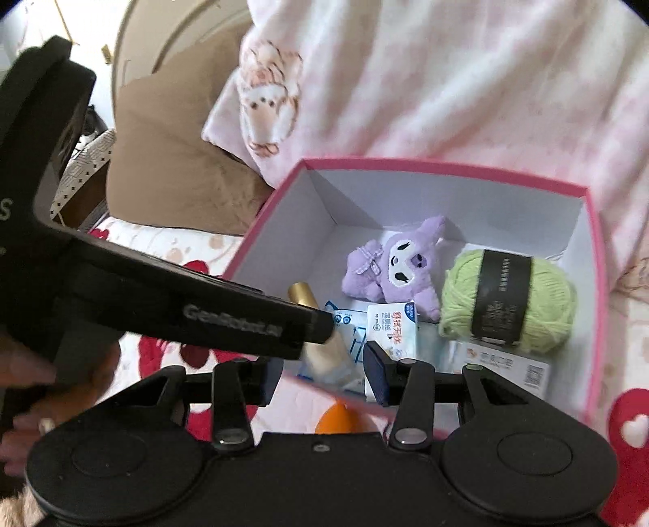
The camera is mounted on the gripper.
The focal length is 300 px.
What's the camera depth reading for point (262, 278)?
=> Estimated at 293 mm.
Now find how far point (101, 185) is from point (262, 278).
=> Looks like 1384 mm.
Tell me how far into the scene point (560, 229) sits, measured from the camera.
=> 214 mm, roughly.
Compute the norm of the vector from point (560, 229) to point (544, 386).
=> Somewhere around 144 mm.
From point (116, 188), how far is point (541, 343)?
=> Close to 837 mm.
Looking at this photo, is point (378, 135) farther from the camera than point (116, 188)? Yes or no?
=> No.
